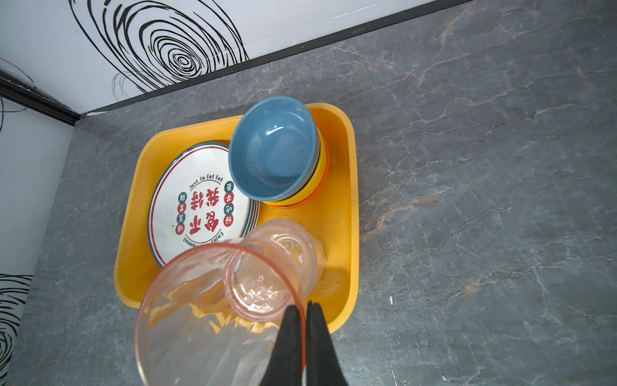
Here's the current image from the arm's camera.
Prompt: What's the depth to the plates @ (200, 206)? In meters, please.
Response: Somewhere near 0.349m.

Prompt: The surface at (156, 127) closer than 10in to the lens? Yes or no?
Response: no

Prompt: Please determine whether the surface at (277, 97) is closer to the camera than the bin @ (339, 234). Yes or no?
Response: yes

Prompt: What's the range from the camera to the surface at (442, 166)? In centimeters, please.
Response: That's 27.6cm.

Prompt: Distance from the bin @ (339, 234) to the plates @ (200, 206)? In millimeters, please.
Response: Roughly 224mm in a straight line.

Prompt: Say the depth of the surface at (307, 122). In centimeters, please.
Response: Around 24.4cm.

